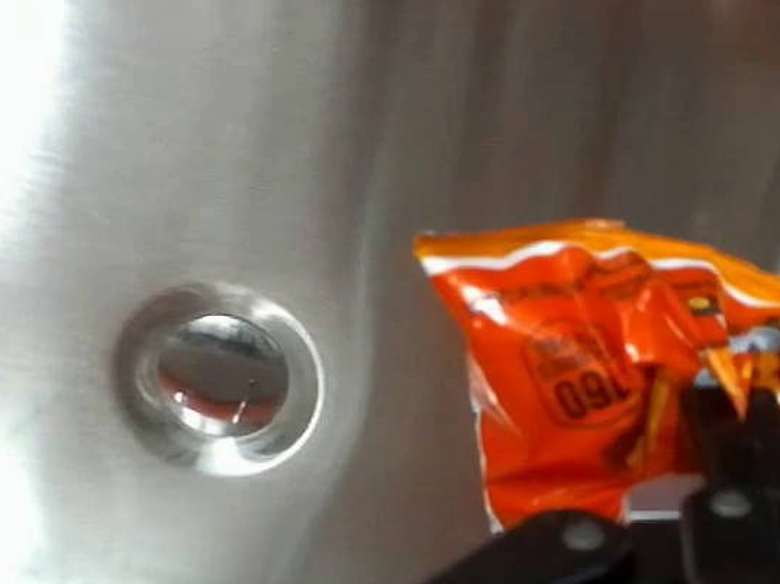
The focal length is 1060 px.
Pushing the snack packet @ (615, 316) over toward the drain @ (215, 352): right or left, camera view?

left

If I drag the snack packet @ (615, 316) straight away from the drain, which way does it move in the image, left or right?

right

